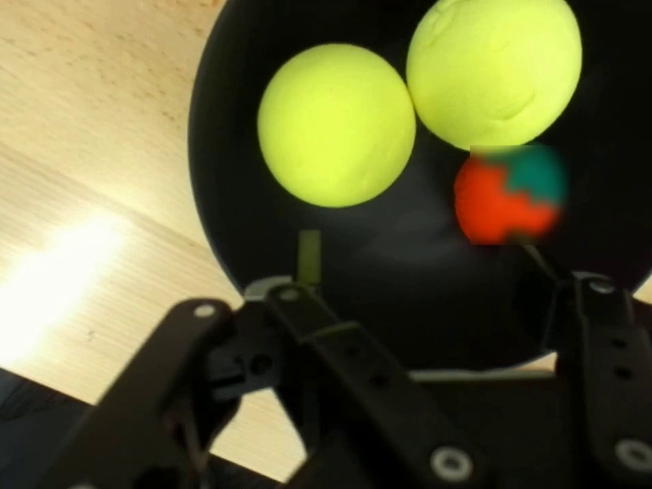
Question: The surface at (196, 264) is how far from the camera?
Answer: approximately 24.3 centimetres

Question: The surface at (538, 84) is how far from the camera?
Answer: approximately 14.2 centimetres

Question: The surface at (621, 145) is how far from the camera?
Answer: approximately 17.5 centimetres

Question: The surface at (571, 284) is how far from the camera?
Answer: approximately 12.1 centimetres

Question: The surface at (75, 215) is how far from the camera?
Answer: approximately 23.7 centimetres

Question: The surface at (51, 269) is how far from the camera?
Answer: approximately 24.7 centimetres

